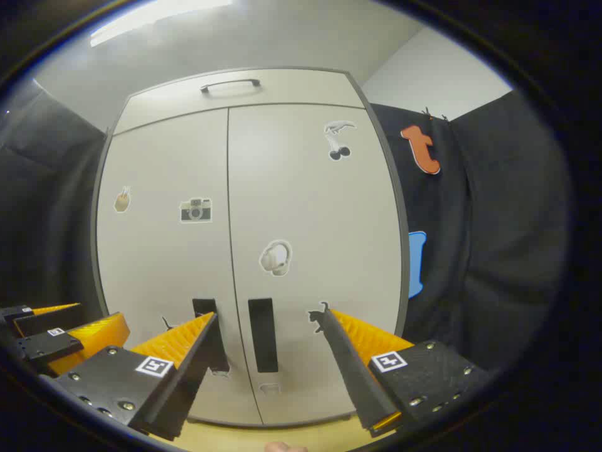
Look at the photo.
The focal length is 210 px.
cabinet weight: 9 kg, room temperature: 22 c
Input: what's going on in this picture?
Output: a wide-angle view shows gripper jaws with orange parts in front of a pale cabinet decorated with stickers, with dark fabric hanging on both sides.
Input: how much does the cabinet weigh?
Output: 9 kg
Input: What distance is there between the spot located at 249,251 and pixel 249,279 (mm)?
Output: 40 mm
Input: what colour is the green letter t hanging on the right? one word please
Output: orange
Input: I need the actual distance from pixel 200,125 to pixel 145,301, not the on-screen one. (Unit: mm)
Output: 322 mm
Input: Find the distance between pixel 145,301 and the camera. (Unit: mm)
Output: 206 mm
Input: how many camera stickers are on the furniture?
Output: just one
